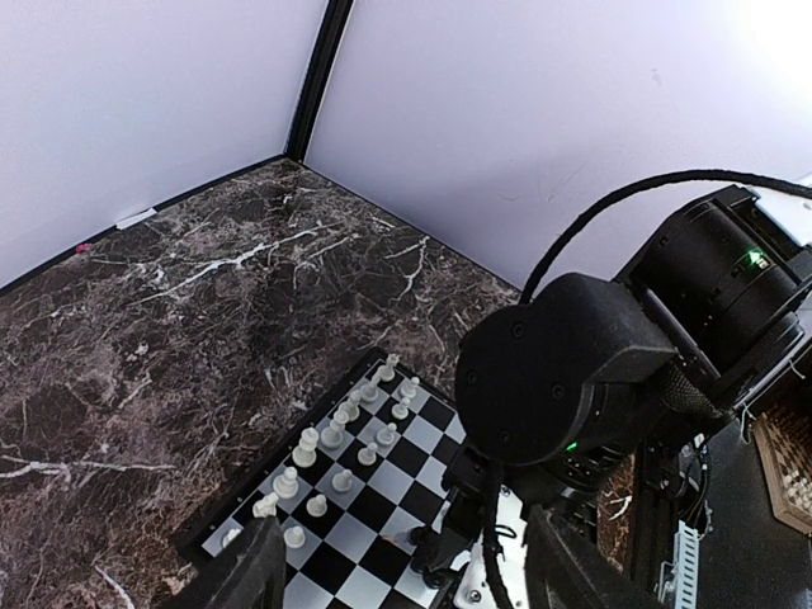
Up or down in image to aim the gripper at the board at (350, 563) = down
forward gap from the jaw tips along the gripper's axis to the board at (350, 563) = 12.0 centimetres
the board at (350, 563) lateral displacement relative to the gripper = 3.6 centimetres left
